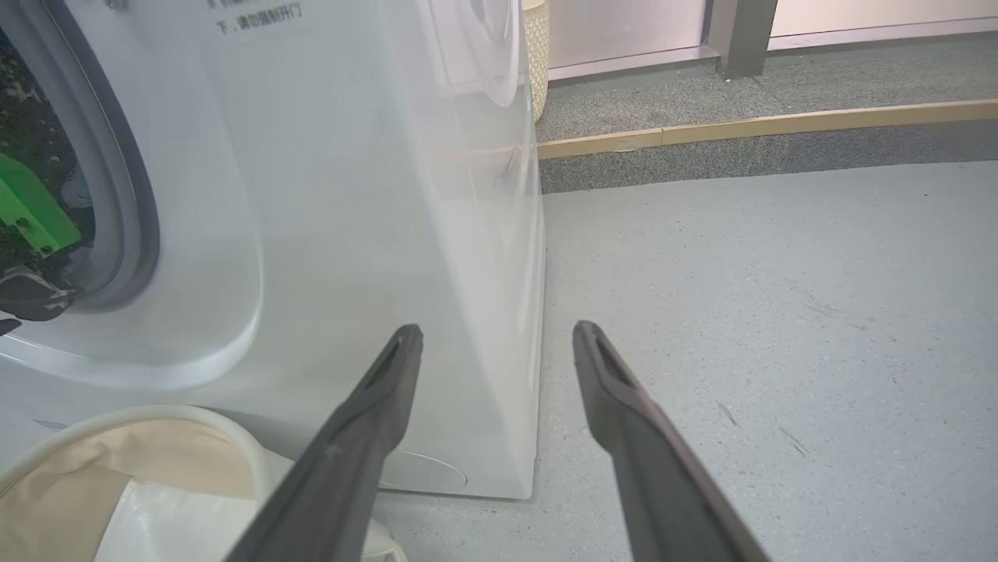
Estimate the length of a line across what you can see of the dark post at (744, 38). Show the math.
Actual size ~ 12.9 cm
Edge pixels: (708, 37), (769, 40)
Size in the image = sqrt((769 - 708)**2 + (40 - 37)**2) = 61 px
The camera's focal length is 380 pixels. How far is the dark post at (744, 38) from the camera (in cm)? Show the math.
Distance = focal length * actual size / size in the image = 380 * 12.9 / 61 = 80.4 cm
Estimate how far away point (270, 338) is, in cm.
21.7
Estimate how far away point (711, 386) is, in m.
0.46
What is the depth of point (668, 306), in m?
0.56
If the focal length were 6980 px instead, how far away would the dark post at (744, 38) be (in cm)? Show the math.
Distance = focal length * actual size / size in the image = 6980 * 12.9 / 61 = 1476.1 cm
